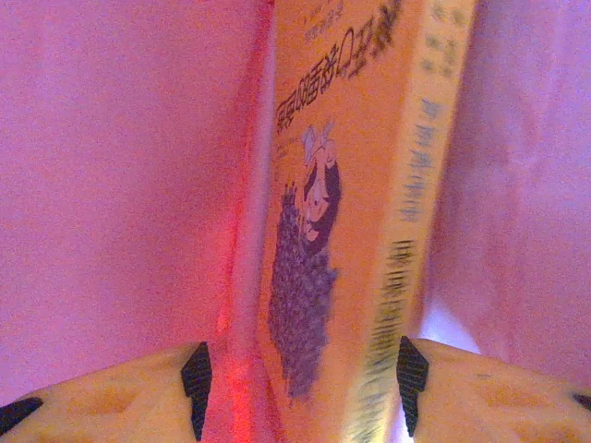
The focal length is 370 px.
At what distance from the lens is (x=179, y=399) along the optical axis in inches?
2.91

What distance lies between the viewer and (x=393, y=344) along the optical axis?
10.1 centimetres

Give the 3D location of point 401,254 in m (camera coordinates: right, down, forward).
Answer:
(0.028, 0.008, 0.095)

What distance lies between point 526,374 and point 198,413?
7.1cm

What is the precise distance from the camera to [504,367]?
72 mm

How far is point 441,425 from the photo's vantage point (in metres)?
0.067

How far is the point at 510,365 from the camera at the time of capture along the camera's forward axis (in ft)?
0.238

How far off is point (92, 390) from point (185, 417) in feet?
0.064

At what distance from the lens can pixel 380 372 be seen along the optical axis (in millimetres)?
101

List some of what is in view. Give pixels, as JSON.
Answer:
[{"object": "book", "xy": [351, 212]}]

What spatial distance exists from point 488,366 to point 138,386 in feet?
0.225

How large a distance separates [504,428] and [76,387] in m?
0.074

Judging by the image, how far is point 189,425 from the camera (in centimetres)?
8.0

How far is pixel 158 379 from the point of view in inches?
2.78

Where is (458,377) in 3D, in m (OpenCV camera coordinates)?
(0.031, 0.029, 0.069)
